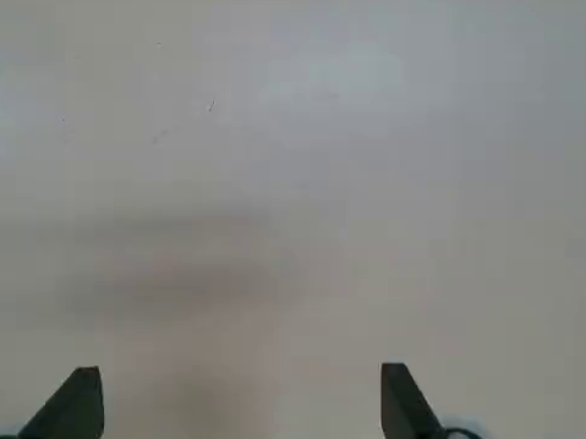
Please tell me the depth of the spot at (x=56, y=320) as seen from the camera. Answer in cm.
About 64.5 centimetres from the camera.

Estimate depth: the spot at (x=144, y=73). Answer in cm.
Roughly 58.9 centimetres.

Now find how far the spot at (x=171, y=126) is from the spot at (x=383, y=47). Answer in cm.
Looks like 29.0 centimetres.

Depth of the spot at (x=383, y=47) from the viewer (cm)?
About 59.9 centimetres from the camera.

If you measured straight from the spot at (x=56, y=320) to the spot at (x=392, y=109) with a ruler, what would you get (cm)?
Straight line: 53.7 centimetres.

the depth at the spot at (x=5, y=346) (cm)?
Roughly 64.7 centimetres.

depth from camera for the spot at (x=339, y=144)
Answer in cm.
It's about 62.0 centimetres away.

